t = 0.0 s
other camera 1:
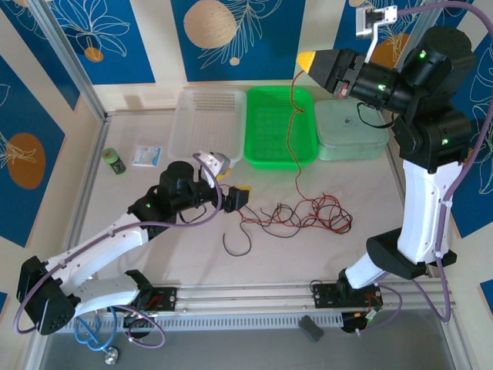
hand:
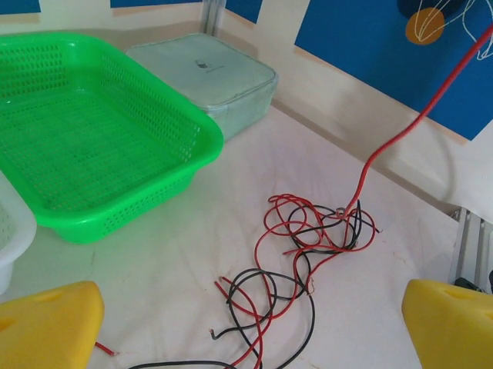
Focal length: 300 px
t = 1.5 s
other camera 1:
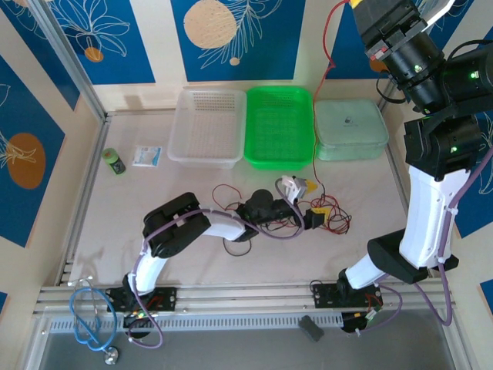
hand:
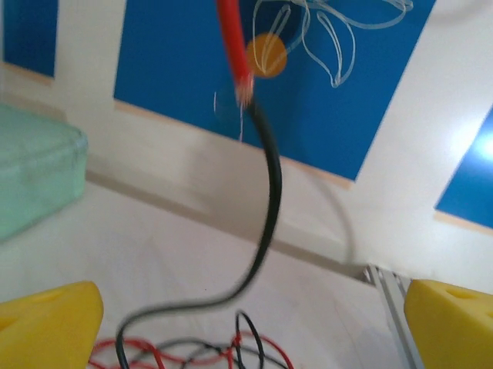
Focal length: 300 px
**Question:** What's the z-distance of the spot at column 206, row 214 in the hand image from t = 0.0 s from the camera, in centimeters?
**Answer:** 44.5 centimeters

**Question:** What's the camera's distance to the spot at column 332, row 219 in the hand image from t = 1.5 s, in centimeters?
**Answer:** 49.1 centimeters

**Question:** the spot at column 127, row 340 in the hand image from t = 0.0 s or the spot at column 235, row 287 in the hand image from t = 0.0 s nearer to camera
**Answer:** the spot at column 127, row 340 in the hand image from t = 0.0 s

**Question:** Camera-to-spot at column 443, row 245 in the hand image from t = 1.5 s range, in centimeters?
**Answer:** 46.9 centimeters

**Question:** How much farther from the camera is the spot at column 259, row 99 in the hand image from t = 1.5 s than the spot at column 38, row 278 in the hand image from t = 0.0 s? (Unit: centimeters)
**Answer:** 13.2 centimeters

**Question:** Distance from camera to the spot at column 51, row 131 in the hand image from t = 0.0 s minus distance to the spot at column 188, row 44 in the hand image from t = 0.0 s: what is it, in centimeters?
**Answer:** -15.4 centimeters

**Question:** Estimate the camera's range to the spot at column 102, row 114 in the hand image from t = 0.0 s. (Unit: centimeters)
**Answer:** 53.3 centimeters

